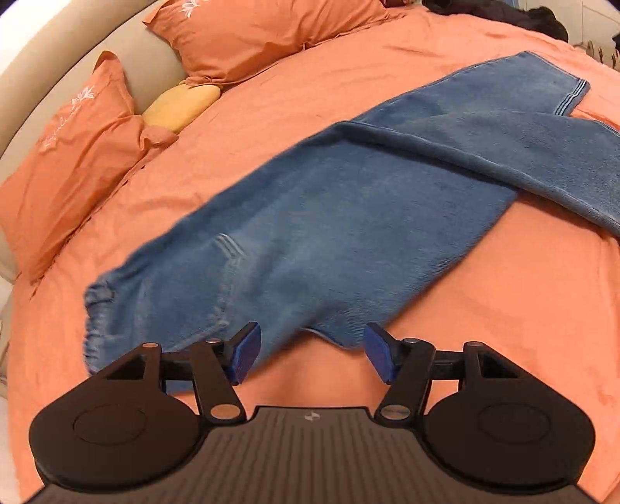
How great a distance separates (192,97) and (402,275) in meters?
0.69

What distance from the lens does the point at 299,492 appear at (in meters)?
0.04

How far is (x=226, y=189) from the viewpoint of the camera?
1.167ft

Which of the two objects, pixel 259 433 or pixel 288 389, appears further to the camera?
pixel 288 389

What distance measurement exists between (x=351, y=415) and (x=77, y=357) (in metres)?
0.51

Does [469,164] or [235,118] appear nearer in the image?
[469,164]

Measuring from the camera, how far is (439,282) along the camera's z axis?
0.23 m

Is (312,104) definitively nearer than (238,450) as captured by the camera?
No

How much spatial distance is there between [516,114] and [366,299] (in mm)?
318

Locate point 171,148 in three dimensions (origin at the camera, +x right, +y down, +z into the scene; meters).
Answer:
(-0.326, -0.258, 0.572)

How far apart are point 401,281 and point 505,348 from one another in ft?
0.34

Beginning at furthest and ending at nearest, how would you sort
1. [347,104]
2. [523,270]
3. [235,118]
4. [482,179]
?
[235,118]
[347,104]
[482,179]
[523,270]

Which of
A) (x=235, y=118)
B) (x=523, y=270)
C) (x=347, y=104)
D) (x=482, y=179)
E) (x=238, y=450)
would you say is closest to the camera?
(x=238, y=450)

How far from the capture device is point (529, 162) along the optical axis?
0.23 metres

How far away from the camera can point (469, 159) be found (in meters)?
0.25

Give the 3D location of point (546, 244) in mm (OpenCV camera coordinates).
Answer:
(221, -15, 204)

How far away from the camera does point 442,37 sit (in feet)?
1.50

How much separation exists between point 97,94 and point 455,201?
85.0cm

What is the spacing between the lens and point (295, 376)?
224 millimetres

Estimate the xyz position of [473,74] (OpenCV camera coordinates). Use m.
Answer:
(0.256, -0.294, 0.331)

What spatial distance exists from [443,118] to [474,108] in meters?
0.05

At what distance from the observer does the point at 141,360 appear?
81 mm

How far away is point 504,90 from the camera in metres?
0.29
